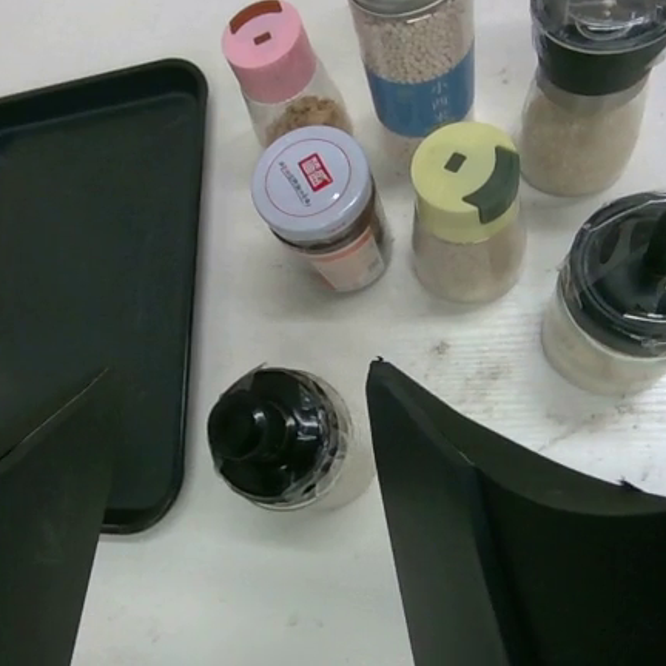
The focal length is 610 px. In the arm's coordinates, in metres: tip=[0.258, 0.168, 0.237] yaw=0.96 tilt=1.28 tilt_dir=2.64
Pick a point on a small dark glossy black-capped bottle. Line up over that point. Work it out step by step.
Small dark glossy black-capped bottle: at (285, 443)
Going straight down, the gripper lands at: (348, 449)
Error right in the image ≈ -0.019 m
Error up in the image ≈ 0.000 m
Image right, in the arm's axes = (cos(yaw), sin(yaw)) = (cos(0.96), sin(0.96)) = (0.574, 0.819)
Image up, in the arm's axes = (-sin(yaw), cos(yaw)) = (-0.819, 0.574)
Move = error right × image right + error up × image up = -0.019 × (0.574, 0.819) + 0.000 × (-0.819, 0.574) = (-0.011, -0.016) m
New position = tip + move = (0.258, 0.168) + (-0.011, -0.016) = (0.247, 0.152) m
Distance to move = √((-0.011)² + (-0.016)²) = 0.019 m
Already lined up (within 0.02 m)? 0.019 < 0.02, so yes
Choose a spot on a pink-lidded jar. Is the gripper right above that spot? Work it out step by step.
Pink-lidded jar: at (289, 91)
Going straight down, the gripper lands at: (348, 449)
Error right in the image ≈ -0.023 m
Error up in the image ≈ 0.202 m
Image right, in the arm's axes = (cos(yaw), sin(yaw)) = (cos(0.96), sin(0.96)) = (0.574, 0.819)
Image up, in the arm's axes = (-sin(yaw), cos(yaw)) = (-0.819, 0.574)
Move = error right × image right + error up × image up = -0.023 × (0.574, 0.819) + 0.202 × (-0.819, 0.574) = (-0.179, 0.097) m
New position = tip + move = (0.258, 0.168) + (-0.179, 0.097) = (0.079, 0.265) m
Distance to move = √((-0.179)² + 0.097²) = 0.204 m
Lined up (within 0.02 m)? 0.204 ≥ 0.02, so no
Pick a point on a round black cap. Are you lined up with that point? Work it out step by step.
Round black cap: at (659, 264)
Going straight down, the gripper lands at: (348, 449)
Error right in the image ≈ 0.122 m
Error up in the image ≈ 0.055 m
Image right, in the arm's axes = (cos(yaw), sin(yaw)) = (cos(0.96), sin(0.96)) = (0.574, 0.819)
Image up, in the arm's axes = (-sin(yaw), cos(yaw)) = (-0.819, 0.574)
Move = error right × image right + error up × image up = 0.122 × (0.574, 0.819) + 0.055 × (-0.819, 0.574) = (0.025, 0.131) m
New position = tip + move = (0.258, 0.168) + (0.025, 0.131) = (0.283, 0.299) m
Distance to move = √(0.025² + 0.131²) = 0.133 m
Lined up (within 0.02 m)? 0.133 ≥ 0.02, so no
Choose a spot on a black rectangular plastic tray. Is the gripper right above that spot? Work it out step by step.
Black rectangular plastic tray: at (56, 279)
Going straight down, the gripper lands at: (348, 449)
Error right in the image ≈ -0.235 m
Error up in the image ≈ 0.153 m
Image right, in the arm's axes = (cos(yaw), sin(yaw)) = (cos(0.96), sin(0.96)) = (0.574, 0.819)
Image up, in the arm's axes = (-sin(yaw), cos(yaw)) = (-0.819, 0.574)
Move = error right × image right + error up × image up = -0.235 × (0.574, 0.819) + 0.153 × (-0.819, 0.574) = (-0.260, -0.105) m
New position = tip + move = (0.258, 0.168) + (-0.260, -0.105) = (-0.002, 0.063) m
Distance to move = √((-0.260)² + (-0.105)²) = 0.280 m
Lined up (within 0.02 m)? 0.280 ≥ 0.02, so no
